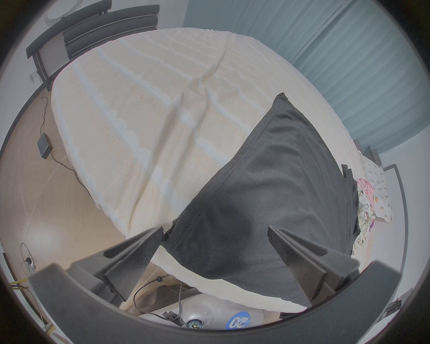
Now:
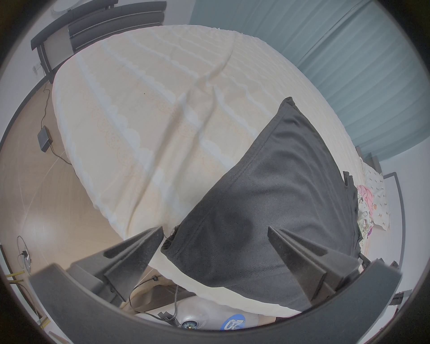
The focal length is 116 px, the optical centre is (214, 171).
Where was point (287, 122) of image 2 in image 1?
[281, 117]
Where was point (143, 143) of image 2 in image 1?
[141, 144]
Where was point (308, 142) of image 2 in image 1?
[302, 136]
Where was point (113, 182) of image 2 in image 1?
[114, 181]
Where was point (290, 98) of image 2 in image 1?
[283, 94]
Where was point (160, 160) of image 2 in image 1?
[158, 158]
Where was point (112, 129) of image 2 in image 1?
[111, 132]
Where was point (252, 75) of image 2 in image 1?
[245, 74]
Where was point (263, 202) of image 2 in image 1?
[259, 195]
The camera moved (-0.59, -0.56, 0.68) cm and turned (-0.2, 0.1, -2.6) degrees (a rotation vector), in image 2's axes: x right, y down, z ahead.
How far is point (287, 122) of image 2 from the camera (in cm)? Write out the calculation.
Same point in image 1: (281, 117)
Lens distortion: too large to triangulate
Estimated depth ≈ 21.8 cm
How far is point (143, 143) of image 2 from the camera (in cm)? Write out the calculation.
Same point in image 1: (141, 144)
Lens distortion: too large to triangulate
Estimated depth ≈ 11.2 cm
